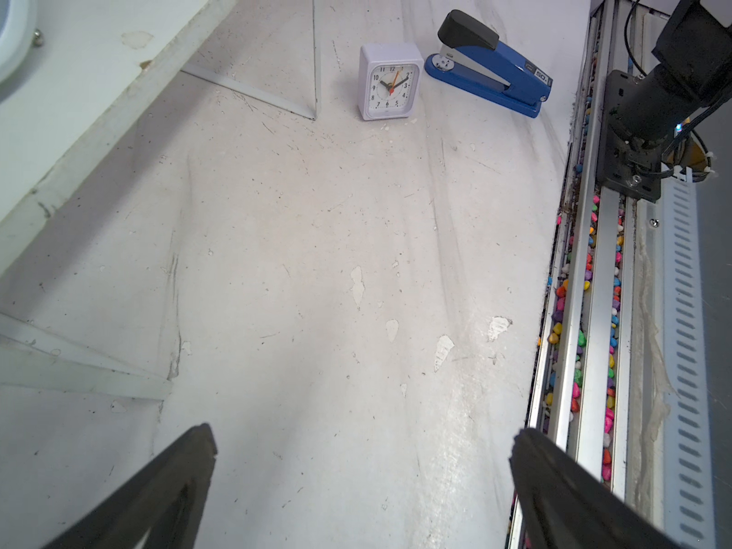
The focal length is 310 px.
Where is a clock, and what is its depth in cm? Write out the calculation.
Position in the image: (391, 63)
Opposite edges: (358, 81), (418, 81)
Span in the image = 418 − 358 = 60 px
Physical span ≈ 6.3 cm
Depth = focal length × physical span ÷ span in the image = 310 × 6.3 ÷ 60 = 32.5 cm
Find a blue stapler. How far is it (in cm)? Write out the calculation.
Position in the image: (476, 63)
Opposite edges: (441, 42), (551, 87)
Span in the image = √((551 − 441)² + (87 − 42)²) = 119 px
Physical span ≈ 13.7 cm
Depth = focal length × physical span ÷ span in the image = 310 × 13.7 ÷ 119 = 35.7 cm
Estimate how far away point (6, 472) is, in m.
0.20
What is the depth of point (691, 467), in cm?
25.2
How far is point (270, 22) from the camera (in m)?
0.40
